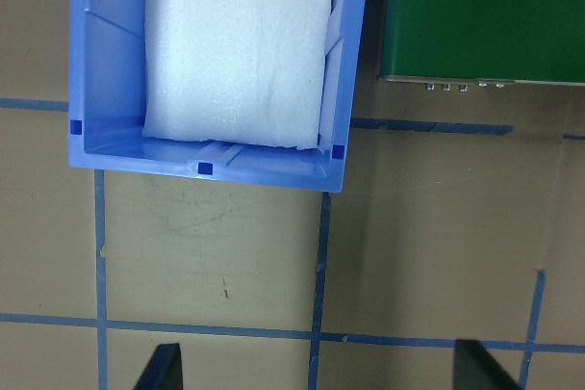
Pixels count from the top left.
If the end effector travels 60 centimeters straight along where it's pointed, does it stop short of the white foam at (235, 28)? No
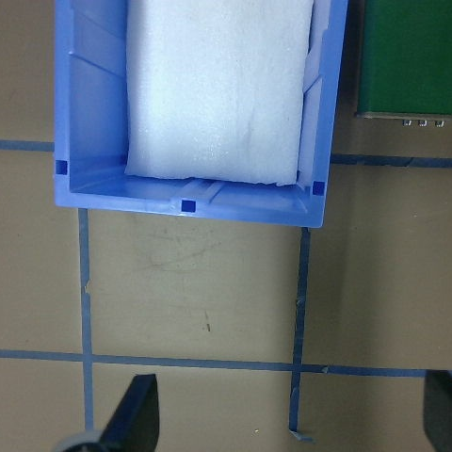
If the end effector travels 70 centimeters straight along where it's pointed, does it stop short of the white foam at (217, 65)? No
